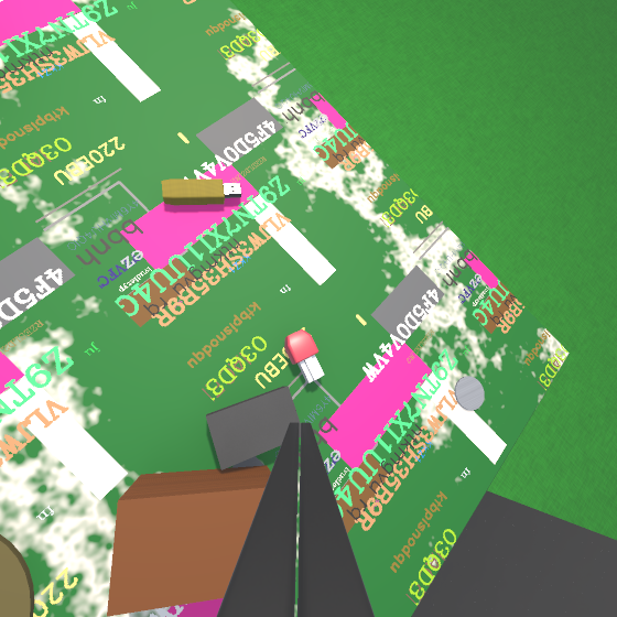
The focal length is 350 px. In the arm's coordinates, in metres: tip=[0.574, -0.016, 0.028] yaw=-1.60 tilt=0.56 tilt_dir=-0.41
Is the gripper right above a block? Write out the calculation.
Block: at (251, 425)
Spot straight below the gripper: (275, 417)
Error right in the image ≈ -0.014 m
Error up in the image ≈ -0.004 m
Image right, in the arm's axes = (cos(yaw), sin(yaw)) = (cos(-1.60), sin(-1.60)) = (-0.029, -1.000)
Image up, in the arm's axes = (-sin(yaw), cos(yaw)) = (1.000, -0.029)
Move = error right × image right + error up × image up = -0.014 × (-0.029, -1.000) + (-0.004) × (1.000, -0.029) = (-0.004, 0.014) m
New position = tip + move = (0.574, -0.016) + (-0.004, 0.014) = (0.570, -0.002) m
Distance to move = √((-0.004)² + 0.014²) = 0.015 m
Lined up (within 0.02 m)? 0.015 < 0.02, so yes
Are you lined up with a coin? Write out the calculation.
Coin: at (469, 392)
Spot straight below the gripper: (275, 417)
Error right in the image ≈ 0.150 m
Error up in the image ≈ 0.015 m
Image right, in the arm's axes = (cos(yaw), sin(yaw)) = (cos(-1.60), sin(-1.60)) = (-0.029, -1.000)
Image up, in the arm's axes = (-sin(yaw), cos(yaw)) = (1.000, -0.029)
Move = error right × image right + error up × image up = 0.150 × (-0.029, -1.000) + 0.015 × (1.000, -0.029) = (0.011, -0.150) m
New position = tip + move = (0.574, -0.016) + (0.011, -0.150) = (0.585, -0.166) m
Distance to move = √(0.011² + (-0.150)²) = 0.150 m
Lined up (within 0.02 m)? 0.150 ≥ 0.02, so no
